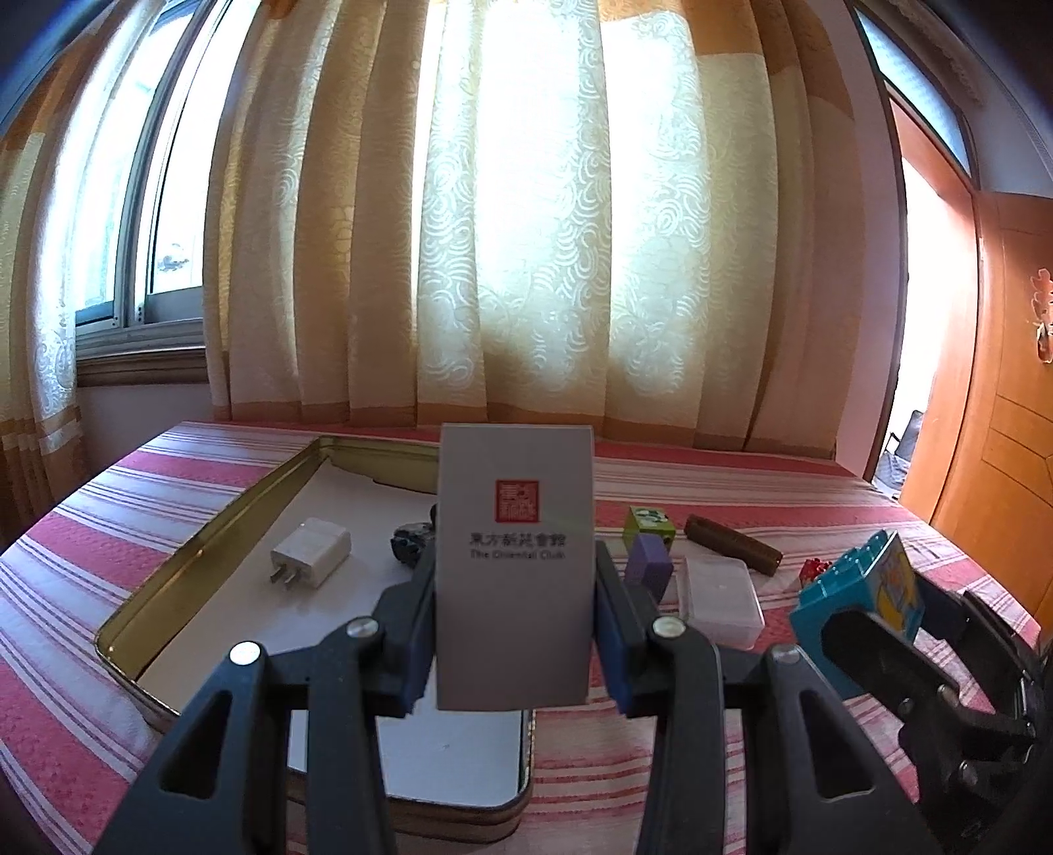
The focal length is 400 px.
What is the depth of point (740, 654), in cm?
7.0
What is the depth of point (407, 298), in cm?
44.9
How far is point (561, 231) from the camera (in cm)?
43.3
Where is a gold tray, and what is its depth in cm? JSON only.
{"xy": [198, 560], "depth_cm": 17.5}
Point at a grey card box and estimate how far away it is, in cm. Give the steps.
Location: (515, 566)
Opposite edges: (436, 567), (595, 570)
Apparent size = sqrt((595 - 436)**2 + (570 - 567)**2) = 159 px
Real size ~ 4.0 cm
Distance from the camera = focal length * real size / apparent size = 400 * 4.0 / 159 = 10.1 cm
